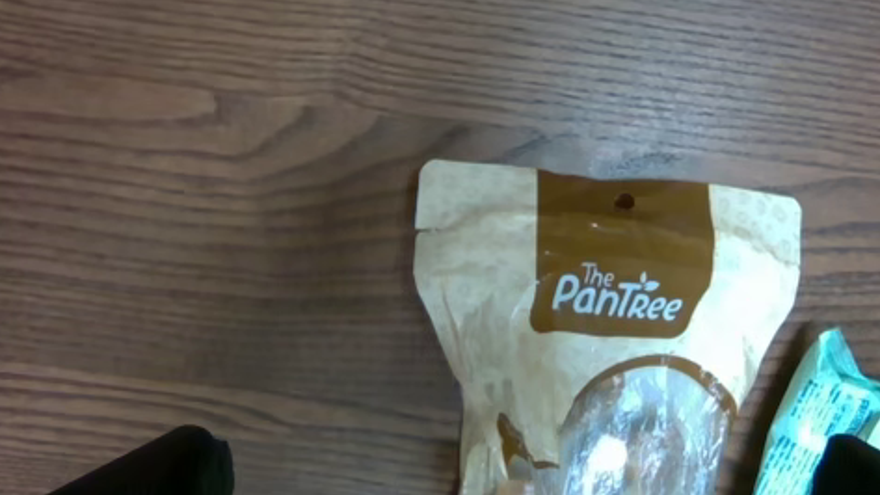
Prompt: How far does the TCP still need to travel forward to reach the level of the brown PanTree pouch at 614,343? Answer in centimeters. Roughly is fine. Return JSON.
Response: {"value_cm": 12}

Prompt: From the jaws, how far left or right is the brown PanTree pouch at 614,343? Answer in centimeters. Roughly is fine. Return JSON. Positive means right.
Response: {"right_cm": 4}

